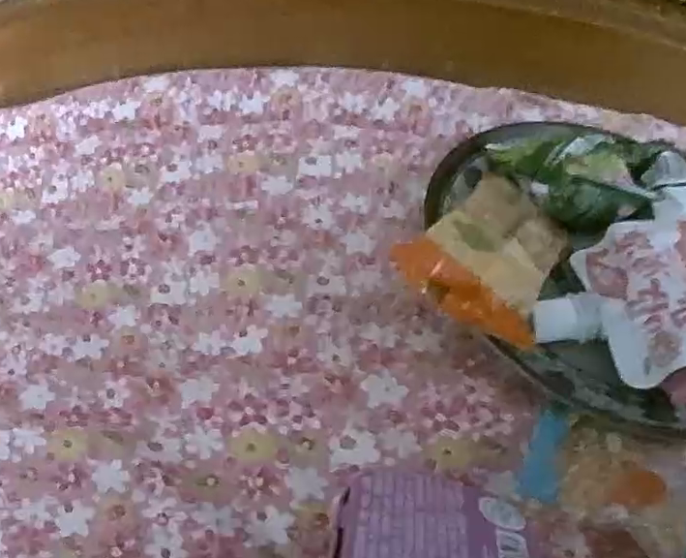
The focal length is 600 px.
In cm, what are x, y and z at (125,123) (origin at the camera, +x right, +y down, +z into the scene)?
(-10.6, -8.0, 26.9)

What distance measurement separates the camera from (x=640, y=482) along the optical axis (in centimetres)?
16.1

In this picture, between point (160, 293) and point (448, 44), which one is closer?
point (160, 293)

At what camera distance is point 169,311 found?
0.212m

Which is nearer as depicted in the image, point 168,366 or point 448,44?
point 168,366

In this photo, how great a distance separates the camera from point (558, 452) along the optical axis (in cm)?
16.2

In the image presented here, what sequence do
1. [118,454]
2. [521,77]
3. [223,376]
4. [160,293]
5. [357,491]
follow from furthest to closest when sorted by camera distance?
[521,77] > [160,293] > [223,376] > [118,454] > [357,491]

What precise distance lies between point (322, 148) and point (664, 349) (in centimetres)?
16.6

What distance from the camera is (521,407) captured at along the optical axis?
0.608 feet

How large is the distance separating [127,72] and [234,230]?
0.119 meters

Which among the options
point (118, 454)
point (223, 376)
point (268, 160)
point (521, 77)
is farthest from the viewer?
point (521, 77)

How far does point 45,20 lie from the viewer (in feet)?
0.828

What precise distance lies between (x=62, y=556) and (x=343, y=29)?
0.247 metres

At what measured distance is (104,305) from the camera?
21.5cm

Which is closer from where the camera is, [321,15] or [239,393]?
[239,393]

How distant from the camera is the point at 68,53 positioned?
10.50 inches

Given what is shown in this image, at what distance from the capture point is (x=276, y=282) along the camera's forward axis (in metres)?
0.220

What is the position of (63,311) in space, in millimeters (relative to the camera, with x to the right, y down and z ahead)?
(-109, 7, 213)

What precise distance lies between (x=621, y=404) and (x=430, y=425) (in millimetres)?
69

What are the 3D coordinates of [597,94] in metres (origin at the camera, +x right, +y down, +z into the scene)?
(0.129, -0.106, 0.287)

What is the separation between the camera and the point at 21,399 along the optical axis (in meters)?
0.185

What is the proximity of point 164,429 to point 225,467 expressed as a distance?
0.025 m

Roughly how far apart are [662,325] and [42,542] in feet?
0.704
